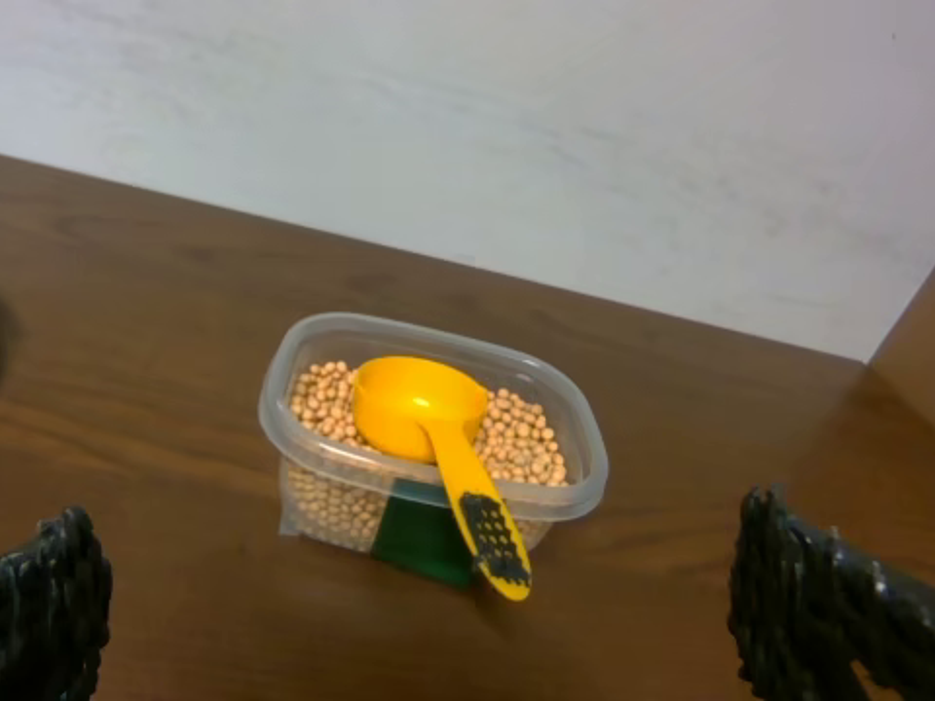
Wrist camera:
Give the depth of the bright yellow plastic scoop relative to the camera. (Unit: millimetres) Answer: 324
